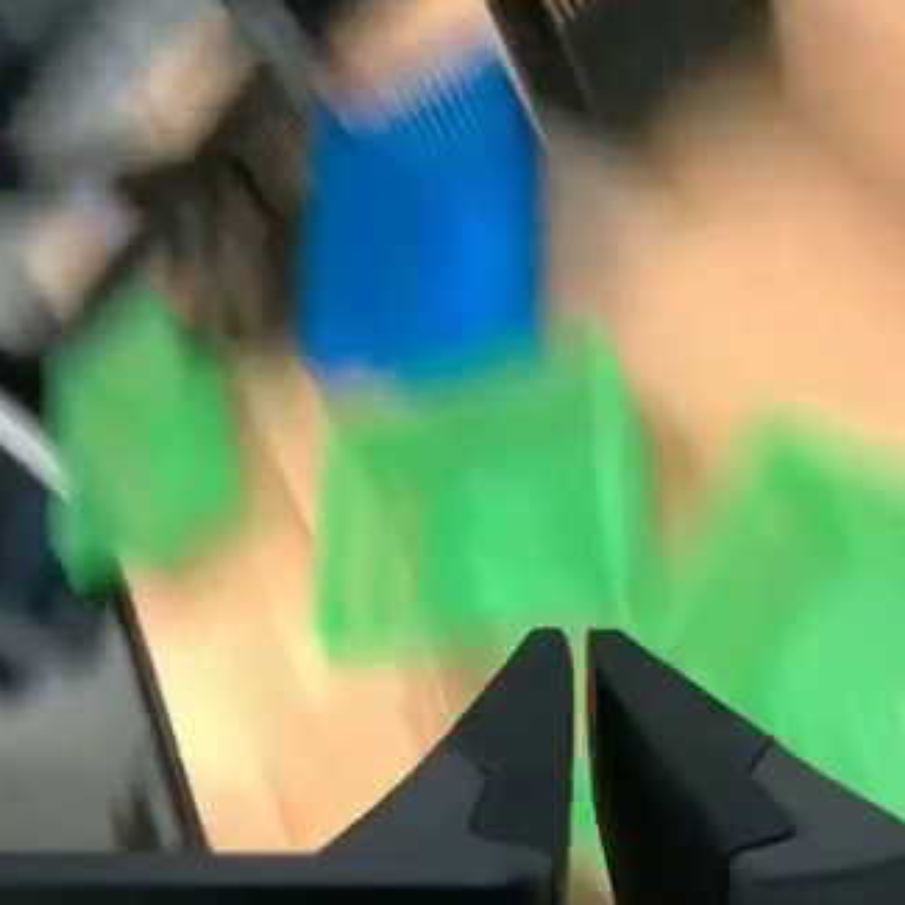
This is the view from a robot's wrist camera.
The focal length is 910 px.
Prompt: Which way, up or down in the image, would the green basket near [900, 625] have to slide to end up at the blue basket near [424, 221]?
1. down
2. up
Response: 2

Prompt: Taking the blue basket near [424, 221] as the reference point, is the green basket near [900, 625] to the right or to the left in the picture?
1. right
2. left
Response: 1

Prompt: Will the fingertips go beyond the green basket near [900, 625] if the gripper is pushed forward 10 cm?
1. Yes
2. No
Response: 2

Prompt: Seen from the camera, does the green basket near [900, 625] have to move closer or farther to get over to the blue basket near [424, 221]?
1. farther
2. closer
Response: 1

